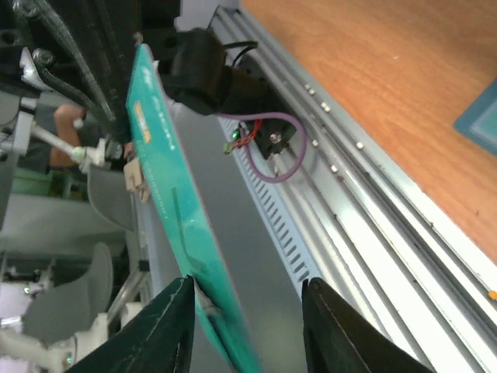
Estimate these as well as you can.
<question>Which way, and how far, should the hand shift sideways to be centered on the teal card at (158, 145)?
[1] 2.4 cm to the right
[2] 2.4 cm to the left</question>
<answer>2</answer>
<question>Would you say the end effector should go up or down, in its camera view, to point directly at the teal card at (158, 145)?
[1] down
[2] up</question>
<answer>2</answer>
